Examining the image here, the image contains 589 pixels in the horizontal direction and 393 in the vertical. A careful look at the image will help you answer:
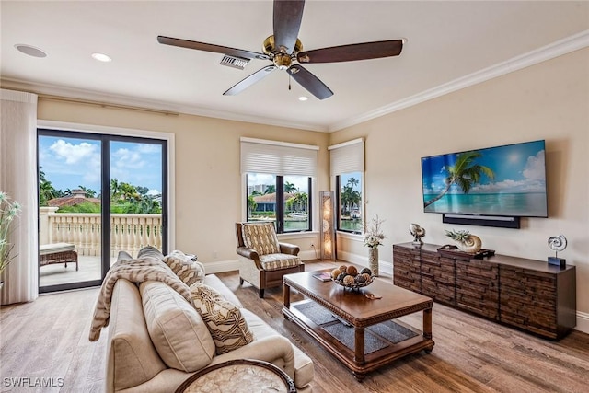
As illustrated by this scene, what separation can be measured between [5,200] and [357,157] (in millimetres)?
4936

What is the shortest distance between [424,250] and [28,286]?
4.95 metres

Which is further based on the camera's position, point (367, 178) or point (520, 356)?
point (367, 178)

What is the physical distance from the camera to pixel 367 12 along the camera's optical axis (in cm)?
226

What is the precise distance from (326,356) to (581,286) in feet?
8.23

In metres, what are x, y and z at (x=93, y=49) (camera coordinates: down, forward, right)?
(-1.44, 2.80, -1.97)

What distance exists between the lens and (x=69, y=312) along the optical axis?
3221 millimetres

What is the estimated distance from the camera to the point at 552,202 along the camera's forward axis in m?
2.86

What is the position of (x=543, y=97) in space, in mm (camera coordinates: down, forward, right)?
(-1018, 2924, 2550)

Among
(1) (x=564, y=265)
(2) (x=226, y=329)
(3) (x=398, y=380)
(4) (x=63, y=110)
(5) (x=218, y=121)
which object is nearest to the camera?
(2) (x=226, y=329)

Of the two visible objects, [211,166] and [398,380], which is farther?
[211,166]

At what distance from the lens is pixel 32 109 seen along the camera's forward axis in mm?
3582

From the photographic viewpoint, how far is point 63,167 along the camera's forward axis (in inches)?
155

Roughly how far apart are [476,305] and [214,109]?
4501mm

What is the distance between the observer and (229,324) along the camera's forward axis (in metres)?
1.40

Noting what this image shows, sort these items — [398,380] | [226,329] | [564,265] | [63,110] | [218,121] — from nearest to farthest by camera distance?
[226,329] < [398,380] < [564,265] < [63,110] < [218,121]

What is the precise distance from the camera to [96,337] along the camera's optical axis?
1571 mm

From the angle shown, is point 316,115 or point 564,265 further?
point 316,115

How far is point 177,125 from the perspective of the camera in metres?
4.57

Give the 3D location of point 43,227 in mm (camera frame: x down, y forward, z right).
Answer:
(422, 3846, -3379)

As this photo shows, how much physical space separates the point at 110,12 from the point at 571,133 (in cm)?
423

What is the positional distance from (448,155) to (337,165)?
2352mm

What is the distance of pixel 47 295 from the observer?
3.76 m
